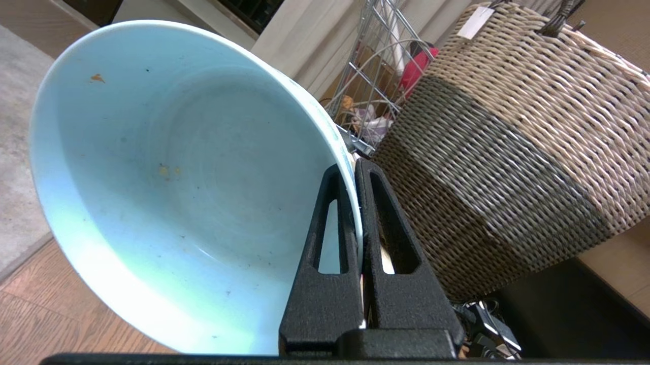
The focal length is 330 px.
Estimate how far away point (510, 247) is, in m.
0.49
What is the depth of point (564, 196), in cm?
45.1
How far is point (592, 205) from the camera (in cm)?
44.3
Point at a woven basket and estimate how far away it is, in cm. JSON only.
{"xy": [513, 155], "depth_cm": 46.9}
